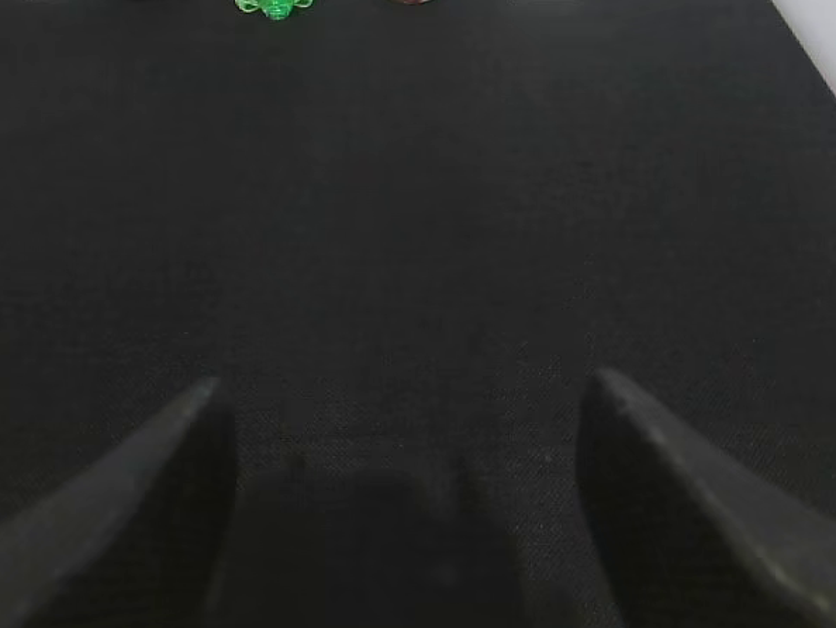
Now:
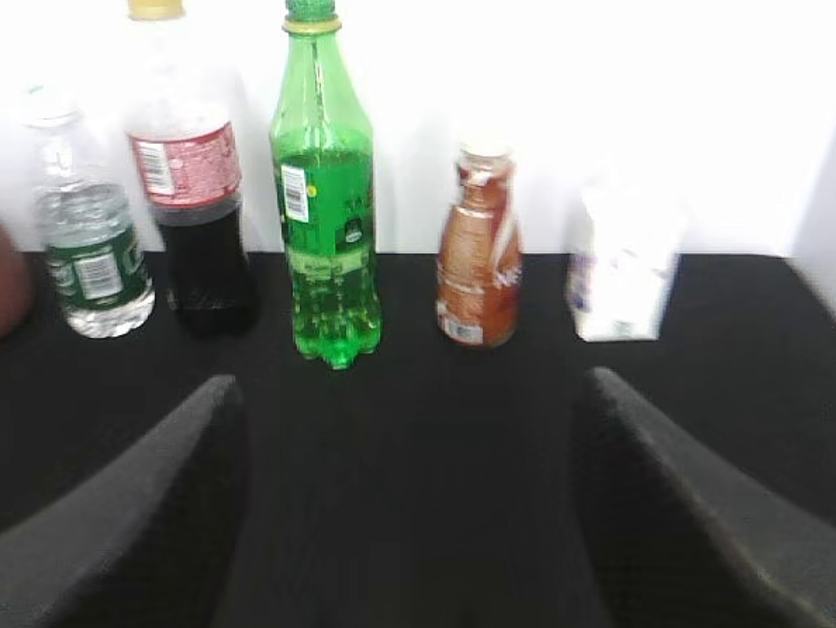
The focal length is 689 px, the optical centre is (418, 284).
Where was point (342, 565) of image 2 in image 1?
[288, 145]
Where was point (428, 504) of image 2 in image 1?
[357, 107]
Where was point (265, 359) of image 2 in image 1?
[208, 11]
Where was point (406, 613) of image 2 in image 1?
[339, 171]
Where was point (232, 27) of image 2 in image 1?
out of view
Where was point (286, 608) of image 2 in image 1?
[245, 171]
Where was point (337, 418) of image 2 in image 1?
[277, 53]
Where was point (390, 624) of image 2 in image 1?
[327, 177]
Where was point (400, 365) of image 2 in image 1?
[331, 14]
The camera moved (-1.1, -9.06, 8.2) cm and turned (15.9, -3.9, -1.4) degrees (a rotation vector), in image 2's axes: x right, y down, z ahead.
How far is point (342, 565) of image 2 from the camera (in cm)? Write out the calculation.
In image 1: (288, 145)
Lens distortion: small
Corrected for the turn = (288, 145) rotated by (-15.9, 3.9, 1.4) degrees = (339, 336)
Parallax in y = 336 - 565 = -229 px
Pixels from centre = 336 - 284 = 52 px
Depth = (focal length * move down - pixels from centre * move ahead) / parallax = (689 * (-9.06) - 52 * 8.2) / (-229) = (-6242.34 - 426.4) / (-229) = -6668.74 / (-229) = 29.1 cm
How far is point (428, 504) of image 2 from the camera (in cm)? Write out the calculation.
In image 1: (357, 107)
Lens distortion: small
Corrected for the turn = (357, 107) rotated by (-15.9, 3.9, 1.4) degrees = (407, 301)
Parallax in y = 301 - 504 = -203 px
Pixels from centre = 301 - 284 = 17 px
Depth = (focal length * move down - pixels from centre * move ahead) / parallax = (689 * (-9.06) - 17 * 8.2) / (-203) = (-6242.34 - 139.4) / (-203) = -6381.74 / (-203) = 31.4 cm
